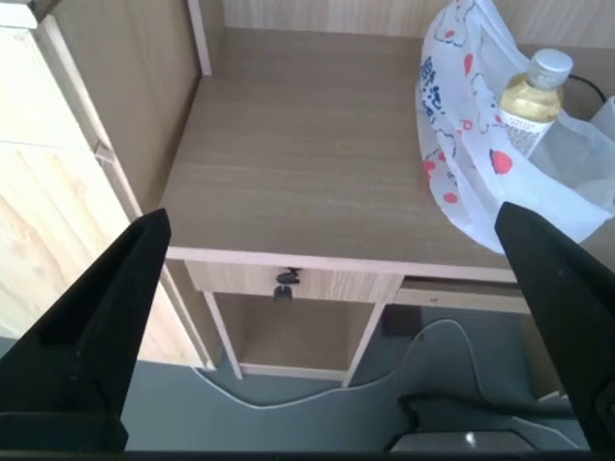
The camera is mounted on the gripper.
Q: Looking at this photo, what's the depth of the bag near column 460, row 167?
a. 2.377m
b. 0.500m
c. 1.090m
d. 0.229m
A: b
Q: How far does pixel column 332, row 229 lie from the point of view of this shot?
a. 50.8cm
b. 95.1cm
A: a
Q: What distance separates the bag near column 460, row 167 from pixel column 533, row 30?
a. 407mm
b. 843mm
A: a
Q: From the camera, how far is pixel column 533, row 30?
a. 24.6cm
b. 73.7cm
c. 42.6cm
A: b
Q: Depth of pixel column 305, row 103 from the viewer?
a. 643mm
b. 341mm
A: a
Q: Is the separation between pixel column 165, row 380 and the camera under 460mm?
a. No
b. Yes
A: a
